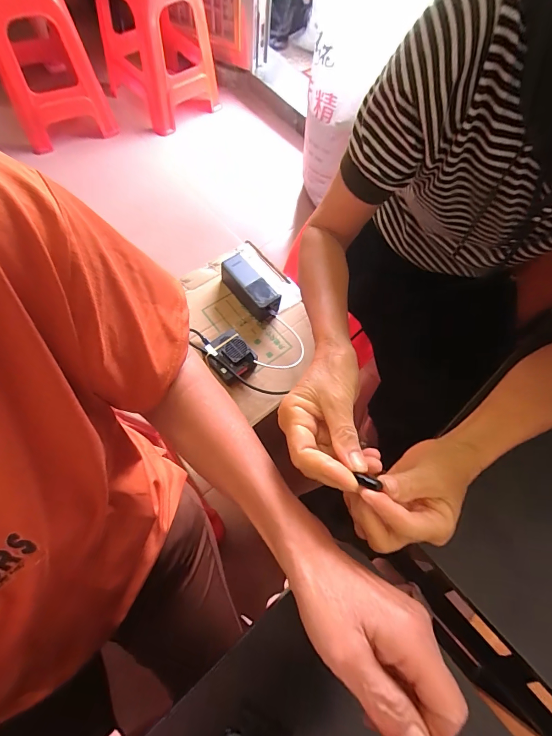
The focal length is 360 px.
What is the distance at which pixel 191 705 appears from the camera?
279 mm

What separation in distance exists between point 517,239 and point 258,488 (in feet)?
1.425

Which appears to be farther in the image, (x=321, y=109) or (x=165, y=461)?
(x=321, y=109)

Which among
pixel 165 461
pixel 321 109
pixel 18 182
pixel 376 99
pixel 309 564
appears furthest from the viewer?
pixel 321 109

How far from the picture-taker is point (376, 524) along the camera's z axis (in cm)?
26.3

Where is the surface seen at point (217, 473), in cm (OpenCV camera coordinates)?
(-4.9, 8.9, 30.8)

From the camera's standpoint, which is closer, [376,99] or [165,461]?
[376,99]

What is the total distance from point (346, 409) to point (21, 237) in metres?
0.226

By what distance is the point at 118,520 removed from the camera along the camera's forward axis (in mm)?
378

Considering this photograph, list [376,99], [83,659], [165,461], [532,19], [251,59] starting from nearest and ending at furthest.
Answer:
[532,19], [376,99], [83,659], [165,461], [251,59]

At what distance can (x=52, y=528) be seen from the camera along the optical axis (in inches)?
9.65

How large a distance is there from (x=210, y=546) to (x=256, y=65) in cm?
206.0

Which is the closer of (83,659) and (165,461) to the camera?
(83,659)

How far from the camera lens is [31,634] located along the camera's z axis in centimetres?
31.1

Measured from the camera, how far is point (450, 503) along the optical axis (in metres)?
0.279

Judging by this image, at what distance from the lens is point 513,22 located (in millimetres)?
274

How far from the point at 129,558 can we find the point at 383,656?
0.278 meters

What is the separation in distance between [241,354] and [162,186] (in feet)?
4.609

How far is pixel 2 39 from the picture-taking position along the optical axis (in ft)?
3.813

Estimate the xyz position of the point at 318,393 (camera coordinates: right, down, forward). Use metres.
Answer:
(0.034, 0.020, 0.288)

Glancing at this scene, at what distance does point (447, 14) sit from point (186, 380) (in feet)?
1.213

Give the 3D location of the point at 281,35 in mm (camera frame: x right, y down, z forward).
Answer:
(29, -1659, 1794)

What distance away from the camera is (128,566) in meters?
0.378
